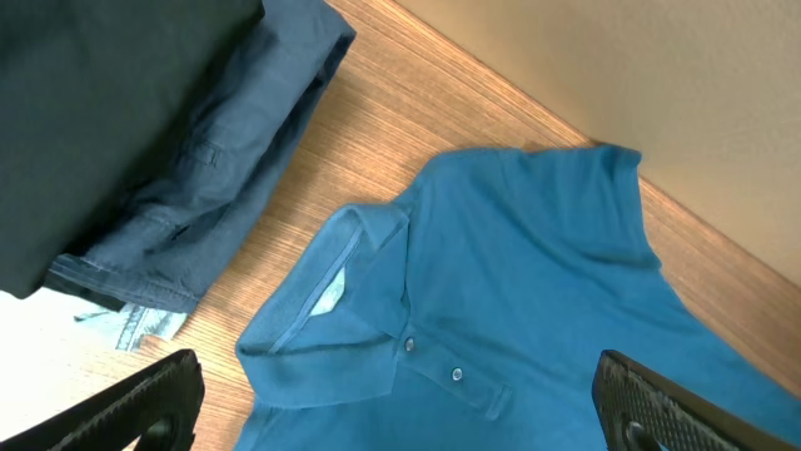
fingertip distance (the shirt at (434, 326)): 0.307 m
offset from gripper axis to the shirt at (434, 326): 0.033 m to the right, 0.188 m down
